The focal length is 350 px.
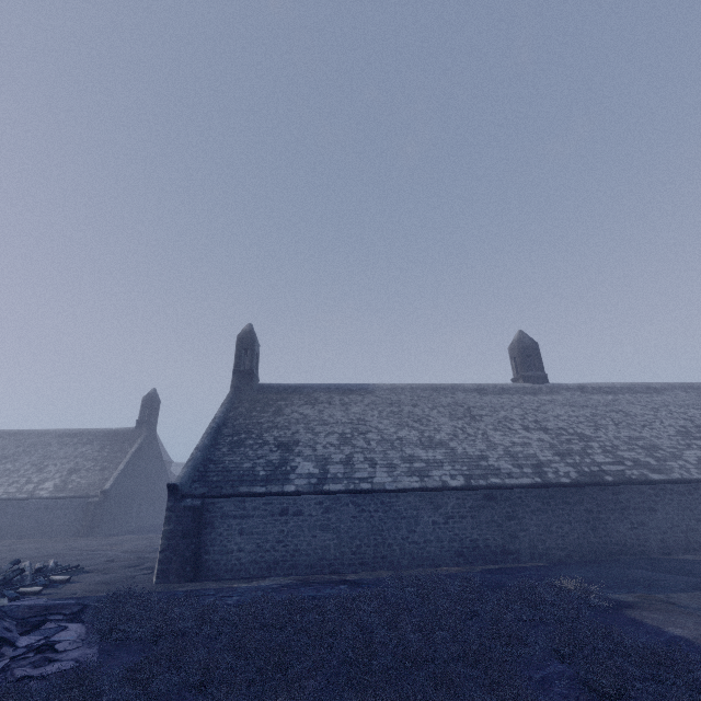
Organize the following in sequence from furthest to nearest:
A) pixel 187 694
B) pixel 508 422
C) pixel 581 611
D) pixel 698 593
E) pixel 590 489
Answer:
pixel 508 422
pixel 590 489
pixel 698 593
pixel 581 611
pixel 187 694

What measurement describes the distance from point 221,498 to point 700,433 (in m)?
24.2

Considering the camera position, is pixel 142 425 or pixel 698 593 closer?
pixel 698 593

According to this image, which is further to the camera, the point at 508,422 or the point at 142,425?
the point at 142,425

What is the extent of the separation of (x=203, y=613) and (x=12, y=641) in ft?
11.7

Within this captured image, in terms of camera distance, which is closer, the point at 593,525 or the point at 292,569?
the point at 292,569

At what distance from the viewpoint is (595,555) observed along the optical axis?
13969 millimetres

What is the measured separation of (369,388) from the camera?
22125 mm

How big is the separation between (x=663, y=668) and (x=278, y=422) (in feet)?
50.3

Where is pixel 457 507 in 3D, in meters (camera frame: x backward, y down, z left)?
(-14.20, 6.37, -4.33)

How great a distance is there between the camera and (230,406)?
755 inches

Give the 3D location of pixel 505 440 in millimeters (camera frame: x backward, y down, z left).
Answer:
(-17312, 4463, -7655)

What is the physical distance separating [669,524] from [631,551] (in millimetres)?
2241

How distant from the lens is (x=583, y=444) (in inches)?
683

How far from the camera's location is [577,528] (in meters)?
14.3

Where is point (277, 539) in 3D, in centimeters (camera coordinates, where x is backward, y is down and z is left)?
(-1327, 716, 276)

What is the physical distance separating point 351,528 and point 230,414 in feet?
28.9

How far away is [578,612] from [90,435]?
133ft

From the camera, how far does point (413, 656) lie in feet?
19.3

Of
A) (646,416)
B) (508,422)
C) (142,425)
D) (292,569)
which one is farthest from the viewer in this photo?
(142,425)

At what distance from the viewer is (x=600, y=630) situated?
6312 mm

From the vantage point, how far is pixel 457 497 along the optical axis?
47.1 feet

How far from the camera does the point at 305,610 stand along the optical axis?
26.4 ft
